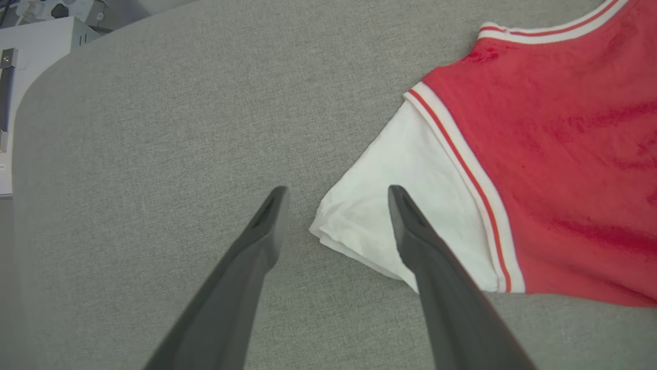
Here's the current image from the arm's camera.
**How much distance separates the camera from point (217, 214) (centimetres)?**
It's about 19 cm away.

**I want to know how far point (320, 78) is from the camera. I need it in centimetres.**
The depth is 20 cm.

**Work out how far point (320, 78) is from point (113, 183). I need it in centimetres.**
Straight line: 18 cm.

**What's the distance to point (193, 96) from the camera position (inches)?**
It's 8 in away.

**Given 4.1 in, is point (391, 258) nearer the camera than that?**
No

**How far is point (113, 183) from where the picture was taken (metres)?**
Estimated at 0.20 m.

